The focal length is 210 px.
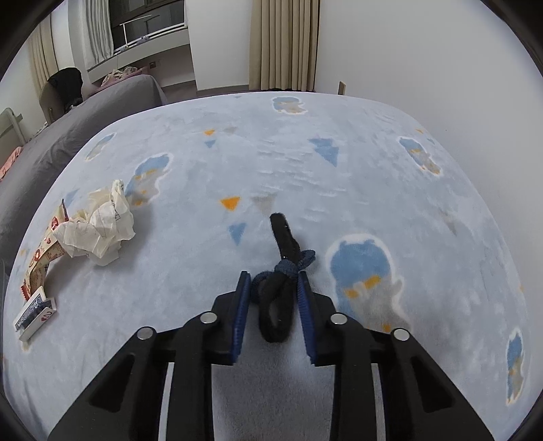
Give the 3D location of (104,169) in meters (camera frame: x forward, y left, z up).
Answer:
(0.210, 0.234, 0.086)

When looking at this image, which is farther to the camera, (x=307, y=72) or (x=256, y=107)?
(x=307, y=72)

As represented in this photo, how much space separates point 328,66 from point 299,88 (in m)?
0.461

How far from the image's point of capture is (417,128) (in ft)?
0.916

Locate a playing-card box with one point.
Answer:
(32, 315)

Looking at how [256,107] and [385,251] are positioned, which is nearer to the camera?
[385,251]

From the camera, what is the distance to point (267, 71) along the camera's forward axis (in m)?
1.328

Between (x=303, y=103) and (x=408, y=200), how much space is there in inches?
9.35

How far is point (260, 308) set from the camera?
0.108 m

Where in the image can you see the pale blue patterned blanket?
[339,189]

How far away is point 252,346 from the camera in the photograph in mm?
104

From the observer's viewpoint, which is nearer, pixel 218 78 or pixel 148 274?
pixel 148 274

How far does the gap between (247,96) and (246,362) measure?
386 mm

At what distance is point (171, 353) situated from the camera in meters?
0.062

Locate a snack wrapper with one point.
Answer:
(39,261)

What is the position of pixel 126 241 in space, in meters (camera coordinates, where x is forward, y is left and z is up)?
(0.144, 0.122, -0.008)

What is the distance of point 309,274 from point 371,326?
0.053 m

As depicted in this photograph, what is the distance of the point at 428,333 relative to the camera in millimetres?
100

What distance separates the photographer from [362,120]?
26.7 centimetres

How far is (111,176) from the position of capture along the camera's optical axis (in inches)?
7.79
